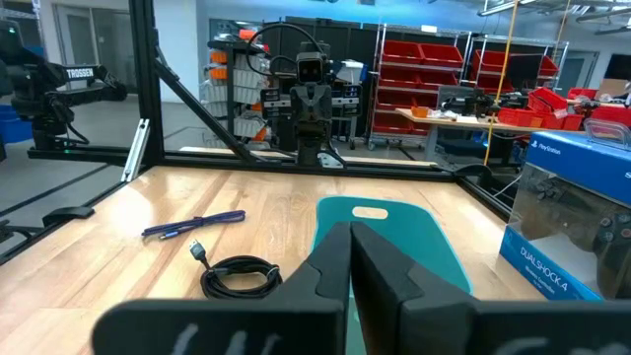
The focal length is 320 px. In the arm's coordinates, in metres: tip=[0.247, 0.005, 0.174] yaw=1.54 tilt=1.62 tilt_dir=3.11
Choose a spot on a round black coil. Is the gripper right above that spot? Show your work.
Round black coil: pixel (242, 274)
Going straight down, the gripper lands: below the picture
Offset right in the picture ≈ -0.086 m
Offset up in the picture ≈ 0.225 m
Picture right, in the arm's axes = (cos(yaw), sin(yaw)) = (cos(1.54), sin(1.54)) = (0.031, 1.000)
Picture up, in the arm's axes = (-sin(yaw), cos(yaw)) = (-1.000, 0.031)
Move = offset right × picture right + offset up × picture up = -0.086 × (0.031, 1.000) + 0.225 × (-1.000, 0.031) = (-0.228, -0.079) m
New position = tip + move = (0.247, 0.005) + (-0.228, -0.079) = (0.019, -0.074) m
Distance to move = √((-0.228)² + (-0.079)²) = 0.241 m
Lined up (within 0.02 m)? 0.241 ≥ 0.02, so no
